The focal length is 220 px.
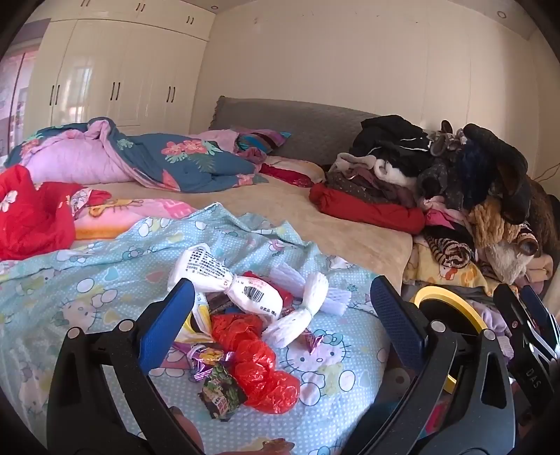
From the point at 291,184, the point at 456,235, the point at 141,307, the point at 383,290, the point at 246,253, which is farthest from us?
the point at 291,184

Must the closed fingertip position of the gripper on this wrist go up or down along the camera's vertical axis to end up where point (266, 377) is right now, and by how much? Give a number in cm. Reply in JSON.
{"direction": "down", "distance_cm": 12.4}

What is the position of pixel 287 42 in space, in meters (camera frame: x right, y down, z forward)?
(0.079, -1.860, 1.645)

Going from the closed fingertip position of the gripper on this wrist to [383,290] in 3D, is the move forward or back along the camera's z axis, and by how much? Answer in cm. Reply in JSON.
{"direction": "back", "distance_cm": 3.2}

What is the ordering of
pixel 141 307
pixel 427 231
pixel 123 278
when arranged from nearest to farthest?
pixel 141 307 < pixel 123 278 < pixel 427 231

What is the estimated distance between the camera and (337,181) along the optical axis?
922 millimetres

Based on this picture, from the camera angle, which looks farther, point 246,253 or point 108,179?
point 108,179

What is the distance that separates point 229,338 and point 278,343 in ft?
0.20

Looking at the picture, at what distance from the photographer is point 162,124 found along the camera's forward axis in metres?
2.32

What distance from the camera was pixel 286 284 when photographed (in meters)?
0.36

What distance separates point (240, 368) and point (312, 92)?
204.6 cm

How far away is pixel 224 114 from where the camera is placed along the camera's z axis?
2017mm

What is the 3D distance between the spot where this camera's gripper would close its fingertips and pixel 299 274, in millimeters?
266

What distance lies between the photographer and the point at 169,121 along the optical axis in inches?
94.20

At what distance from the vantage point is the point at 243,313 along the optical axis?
11.03 inches

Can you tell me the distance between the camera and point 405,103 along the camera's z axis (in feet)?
4.25

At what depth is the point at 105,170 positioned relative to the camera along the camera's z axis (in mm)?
742

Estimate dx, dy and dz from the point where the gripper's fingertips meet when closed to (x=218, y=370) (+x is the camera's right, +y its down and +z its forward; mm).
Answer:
(-57, 104, 30)

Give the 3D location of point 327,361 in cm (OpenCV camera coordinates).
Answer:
(6.5, 18.9, 24.6)

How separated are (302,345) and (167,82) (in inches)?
120.99

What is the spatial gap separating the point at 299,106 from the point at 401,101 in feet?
2.83

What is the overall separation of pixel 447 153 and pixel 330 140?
88.9 cm

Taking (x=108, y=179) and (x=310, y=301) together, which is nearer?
(x=310, y=301)

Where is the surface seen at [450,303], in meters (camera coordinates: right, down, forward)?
(0.390, 0.184, 0.352)

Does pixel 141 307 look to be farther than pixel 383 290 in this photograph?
Yes

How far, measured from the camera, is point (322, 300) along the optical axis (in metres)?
0.31

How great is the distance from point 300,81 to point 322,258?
6.167 ft
